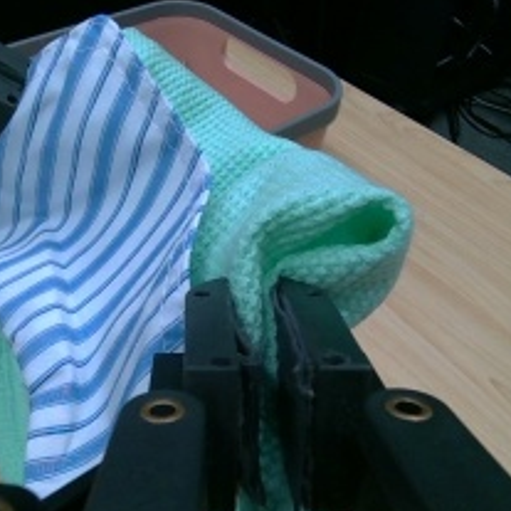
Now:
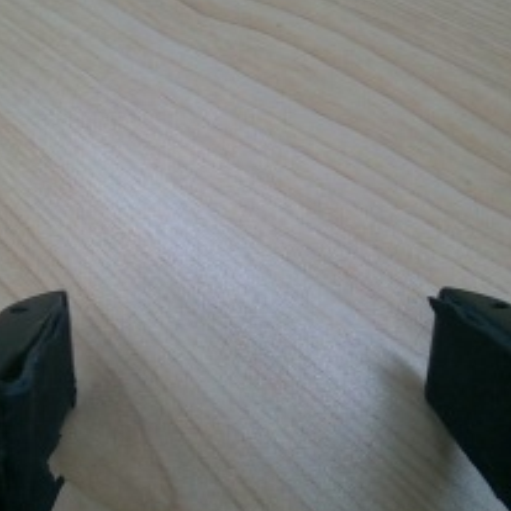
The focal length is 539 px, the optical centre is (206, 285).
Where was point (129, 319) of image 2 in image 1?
out of view
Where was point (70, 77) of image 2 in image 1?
out of view
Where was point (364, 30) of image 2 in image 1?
out of view
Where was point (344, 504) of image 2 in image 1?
out of view
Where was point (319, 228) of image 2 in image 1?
out of view
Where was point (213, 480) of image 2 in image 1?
out of view
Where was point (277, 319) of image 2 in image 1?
out of view
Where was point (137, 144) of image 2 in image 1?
out of view
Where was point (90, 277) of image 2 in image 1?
out of view
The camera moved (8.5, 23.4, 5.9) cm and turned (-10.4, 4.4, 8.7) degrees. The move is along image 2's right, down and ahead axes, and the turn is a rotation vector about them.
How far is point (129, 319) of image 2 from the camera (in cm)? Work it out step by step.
Match in image 1: out of view, so can't triangulate
Estimated depth: about 11.5 cm
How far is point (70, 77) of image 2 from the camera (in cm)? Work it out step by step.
Match in image 1: out of view, so can't triangulate
Estimated depth: about 15.3 cm
